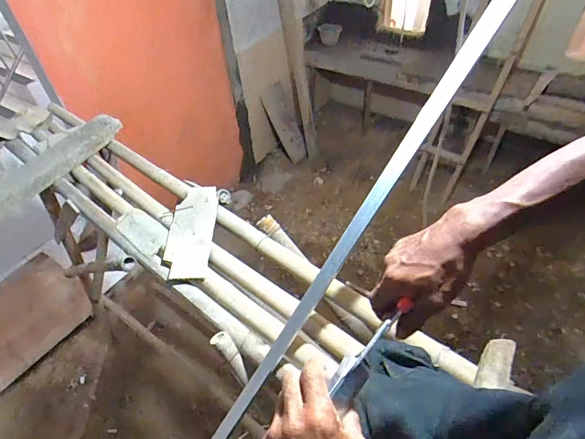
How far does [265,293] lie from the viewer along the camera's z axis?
976 millimetres

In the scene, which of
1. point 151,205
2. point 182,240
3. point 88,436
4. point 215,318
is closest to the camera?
point 215,318

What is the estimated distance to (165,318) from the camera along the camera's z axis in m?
2.696

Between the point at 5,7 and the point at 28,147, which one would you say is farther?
the point at 5,7

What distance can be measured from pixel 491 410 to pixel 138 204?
1144mm

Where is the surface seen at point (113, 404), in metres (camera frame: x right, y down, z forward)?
(-1.114, 1.148, 2.289)

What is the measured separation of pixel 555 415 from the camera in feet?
1.018

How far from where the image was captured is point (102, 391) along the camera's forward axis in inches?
90.39

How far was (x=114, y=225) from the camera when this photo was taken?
3.865 ft

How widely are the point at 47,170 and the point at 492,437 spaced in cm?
150.6

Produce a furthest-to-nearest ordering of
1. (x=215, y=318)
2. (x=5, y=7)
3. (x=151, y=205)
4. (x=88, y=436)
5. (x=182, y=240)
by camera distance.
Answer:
(x=88, y=436) → (x=5, y=7) → (x=151, y=205) → (x=182, y=240) → (x=215, y=318)

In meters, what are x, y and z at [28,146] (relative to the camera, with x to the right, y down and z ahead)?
(-1.088, -0.299, 1.516)

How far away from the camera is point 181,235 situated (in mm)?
1090

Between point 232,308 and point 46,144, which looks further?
point 46,144

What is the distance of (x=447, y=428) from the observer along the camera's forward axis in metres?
0.462

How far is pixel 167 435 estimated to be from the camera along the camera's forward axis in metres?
2.322

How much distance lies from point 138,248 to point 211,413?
181.9 cm

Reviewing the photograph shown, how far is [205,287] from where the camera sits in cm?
99.1

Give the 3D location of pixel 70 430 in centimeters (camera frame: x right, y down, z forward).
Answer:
(-138.9, 131.5, 229.8)

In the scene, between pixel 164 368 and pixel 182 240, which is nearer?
pixel 182 240

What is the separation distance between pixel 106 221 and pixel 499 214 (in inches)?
45.79

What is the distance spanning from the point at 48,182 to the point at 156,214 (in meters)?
0.477

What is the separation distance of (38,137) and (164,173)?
0.737 metres
